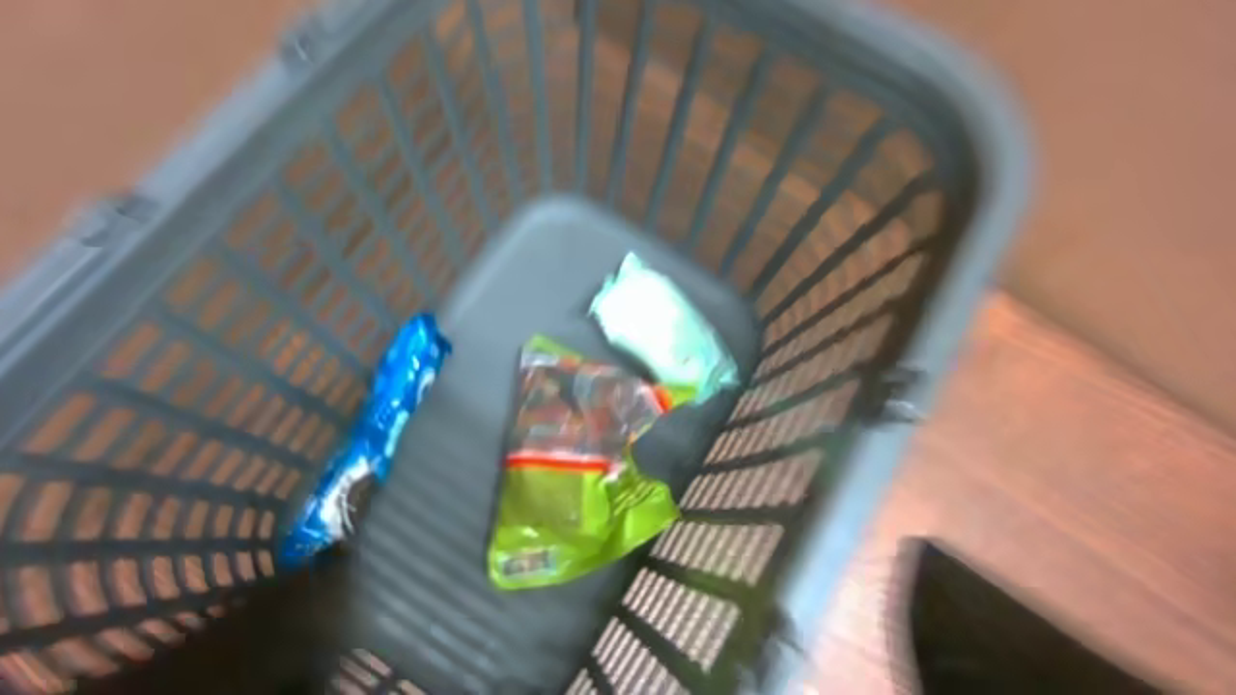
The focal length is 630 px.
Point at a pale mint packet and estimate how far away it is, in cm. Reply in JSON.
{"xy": [657, 329], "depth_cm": 46.2}
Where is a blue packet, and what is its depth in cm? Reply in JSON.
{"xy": [369, 454], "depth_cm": 41.0}
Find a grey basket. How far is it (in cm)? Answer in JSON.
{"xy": [908, 215], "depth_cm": 31.0}
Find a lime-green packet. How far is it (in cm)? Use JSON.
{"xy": [570, 491], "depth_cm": 42.9}
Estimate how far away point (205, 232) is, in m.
0.253
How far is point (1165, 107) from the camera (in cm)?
39.1
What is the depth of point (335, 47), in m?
0.271
